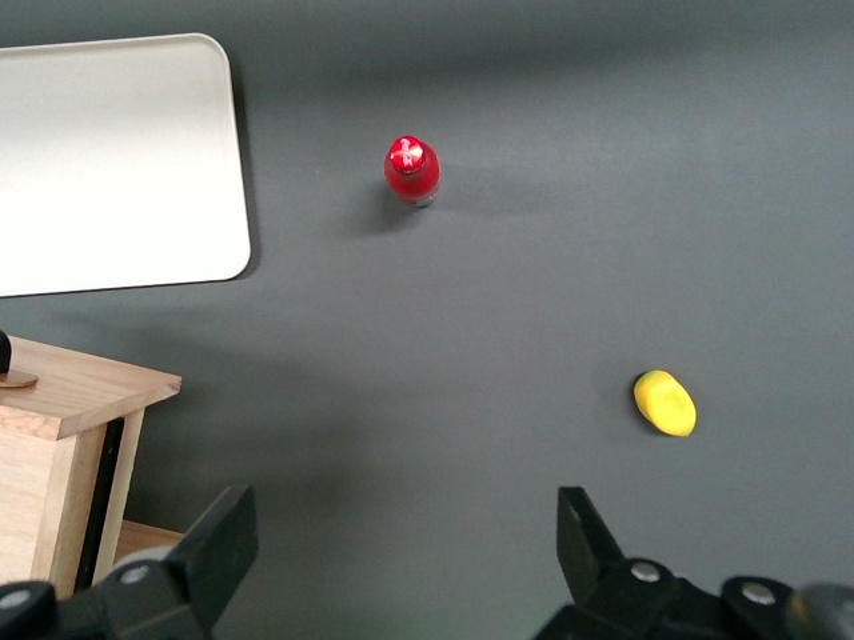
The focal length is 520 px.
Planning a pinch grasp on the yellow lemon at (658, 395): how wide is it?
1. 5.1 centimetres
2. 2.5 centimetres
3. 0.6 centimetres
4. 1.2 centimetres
1
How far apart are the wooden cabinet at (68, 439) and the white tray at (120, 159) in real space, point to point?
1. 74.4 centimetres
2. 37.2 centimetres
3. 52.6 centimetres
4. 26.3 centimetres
2
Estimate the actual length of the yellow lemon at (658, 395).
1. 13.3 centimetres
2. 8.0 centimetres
2
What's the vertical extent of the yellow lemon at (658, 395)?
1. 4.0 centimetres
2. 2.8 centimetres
1
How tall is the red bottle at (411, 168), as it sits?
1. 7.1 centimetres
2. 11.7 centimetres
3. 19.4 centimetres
3
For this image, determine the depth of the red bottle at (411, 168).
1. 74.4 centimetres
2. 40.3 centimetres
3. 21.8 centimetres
2
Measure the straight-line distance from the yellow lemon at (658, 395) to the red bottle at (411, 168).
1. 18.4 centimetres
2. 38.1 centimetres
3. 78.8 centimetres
2
